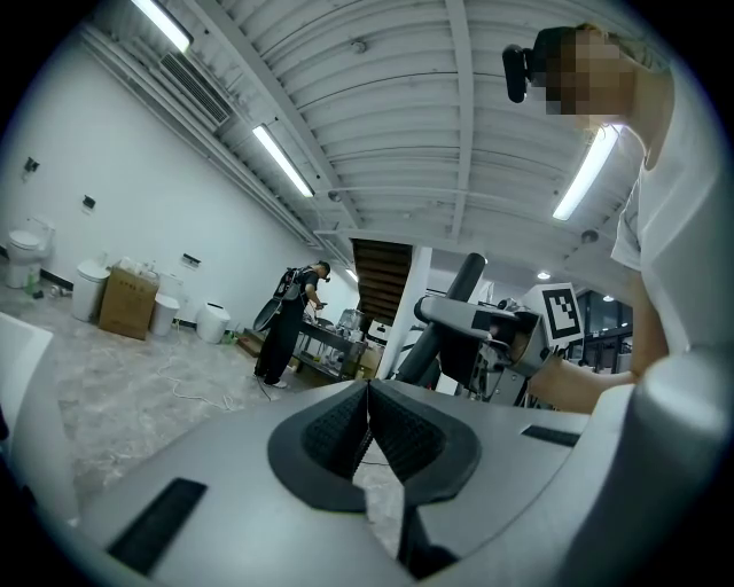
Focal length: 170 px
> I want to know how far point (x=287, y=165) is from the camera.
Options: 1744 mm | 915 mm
1744 mm
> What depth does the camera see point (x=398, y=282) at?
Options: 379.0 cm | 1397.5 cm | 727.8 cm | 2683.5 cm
379.0 cm
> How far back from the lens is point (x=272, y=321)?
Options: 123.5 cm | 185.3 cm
185.3 cm
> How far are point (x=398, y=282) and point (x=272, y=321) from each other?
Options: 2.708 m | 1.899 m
2.708 m
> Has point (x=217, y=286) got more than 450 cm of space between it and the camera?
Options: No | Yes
No
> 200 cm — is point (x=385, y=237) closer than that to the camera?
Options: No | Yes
No
